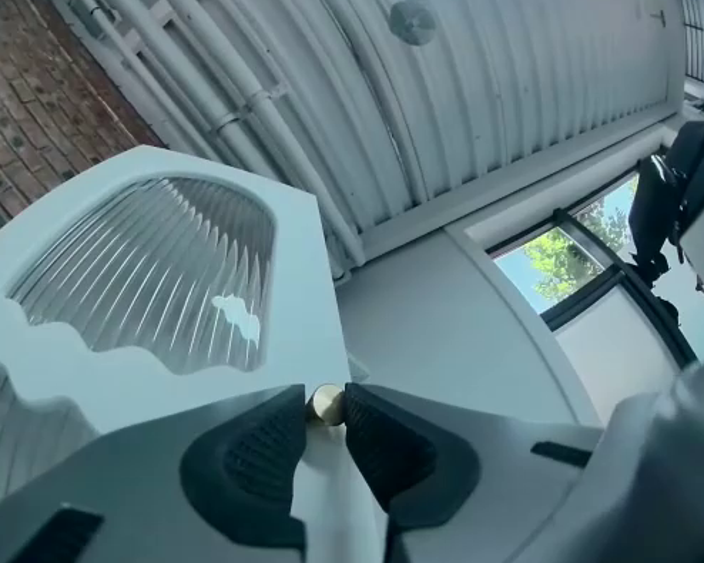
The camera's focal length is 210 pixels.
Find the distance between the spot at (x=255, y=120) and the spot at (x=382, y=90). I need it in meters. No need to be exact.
0.8 m

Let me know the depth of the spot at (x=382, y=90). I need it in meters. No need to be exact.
1.0 m

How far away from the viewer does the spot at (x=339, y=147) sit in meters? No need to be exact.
1.2 m

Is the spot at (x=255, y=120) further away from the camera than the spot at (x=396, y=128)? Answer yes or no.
no

